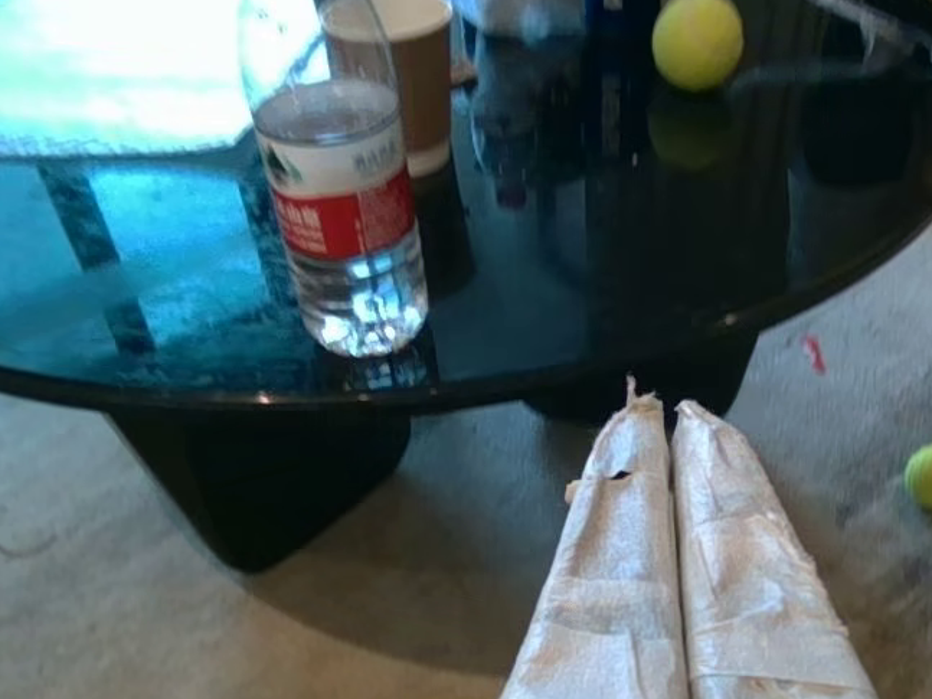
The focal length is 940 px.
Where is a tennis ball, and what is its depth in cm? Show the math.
Location: (700, 23)
Edges: (653, 39), (742, 39)
Apparent size = 742 - 653 = 89 px
Real size ~ 6.4 cm
Distance = focal length * real size / apparent size = 940 * 6.4 / 89 = 67.6 cm
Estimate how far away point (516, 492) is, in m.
1.023
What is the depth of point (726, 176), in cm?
61.7
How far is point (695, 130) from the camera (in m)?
0.662
